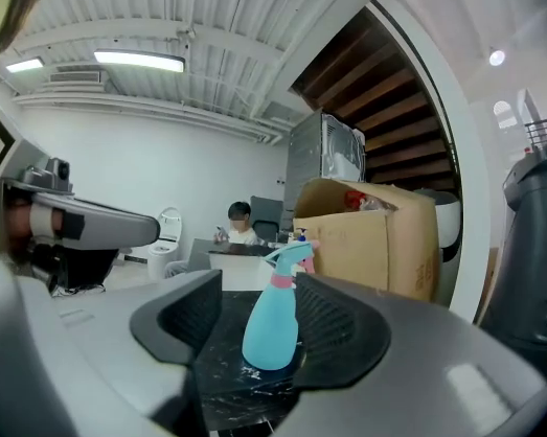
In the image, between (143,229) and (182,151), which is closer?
(143,229)

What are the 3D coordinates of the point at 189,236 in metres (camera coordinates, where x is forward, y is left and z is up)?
(2.302, 1.309, -0.316)

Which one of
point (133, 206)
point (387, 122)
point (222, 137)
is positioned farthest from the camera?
point (222, 137)

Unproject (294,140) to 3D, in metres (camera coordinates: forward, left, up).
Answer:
(1.363, -0.206, 0.722)

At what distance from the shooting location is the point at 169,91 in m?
1.72

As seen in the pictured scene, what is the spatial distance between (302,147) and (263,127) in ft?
4.68

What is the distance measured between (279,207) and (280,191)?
1.112 feet

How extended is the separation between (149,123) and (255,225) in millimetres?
2561

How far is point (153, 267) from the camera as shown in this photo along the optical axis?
1693 millimetres

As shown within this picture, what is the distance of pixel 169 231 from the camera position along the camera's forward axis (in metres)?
2.14

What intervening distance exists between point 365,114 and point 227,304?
212.2cm

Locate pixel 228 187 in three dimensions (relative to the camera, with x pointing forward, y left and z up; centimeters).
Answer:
(255.5, 75.9, 51.5)

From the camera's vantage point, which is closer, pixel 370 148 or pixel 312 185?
pixel 312 185

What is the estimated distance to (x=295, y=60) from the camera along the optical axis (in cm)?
109.6

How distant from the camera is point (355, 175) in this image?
1.15m

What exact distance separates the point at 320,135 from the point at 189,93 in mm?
2267

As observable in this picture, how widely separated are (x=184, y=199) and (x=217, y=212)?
56.8 centimetres

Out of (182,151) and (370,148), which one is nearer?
(370,148)

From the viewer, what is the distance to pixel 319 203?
2.780 ft

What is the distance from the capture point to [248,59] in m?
1.29

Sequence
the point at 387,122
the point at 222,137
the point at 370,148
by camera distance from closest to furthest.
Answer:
the point at 387,122 → the point at 370,148 → the point at 222,137

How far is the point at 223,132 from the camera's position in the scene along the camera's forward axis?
2475 mm

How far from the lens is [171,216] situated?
2156 millimetres
